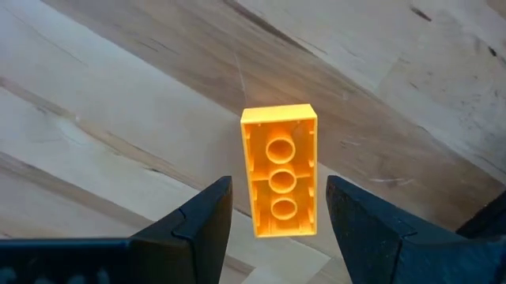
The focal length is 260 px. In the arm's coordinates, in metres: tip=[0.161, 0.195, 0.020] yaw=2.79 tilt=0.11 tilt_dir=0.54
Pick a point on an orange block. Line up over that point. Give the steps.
Orange block: at (278, 127)
Where the gripper would land: (282, 178)
Error right in the image ≈ -0.003 m
Error up in the image ≈ 0.022 m
Image right, in the arm's axes = (cos(yaw), sin(yaw)) = (cos(2.79), sin(2.79)) = (-0.939, 0.344)
Image up, in the arm's axes = (-sin(yaw), cos(yaw)) = (-0.344, -0.939)
Move = error right × image right + error up × image up = -0.003 × (-0.939, 0.344) + 0.022 × (-0.344, -0.939) = (-0.005, -0.022) m
Target = tip + move = (0.161, 0.195) + (-0.005, -0.022) = (0.156, 0.173) m
Length of the move = √((-0.005)² + (-0.022)²) = 0.023 m
Lined up before moving (within 0.02 m)? 0.023 ≥ 0.02, so no
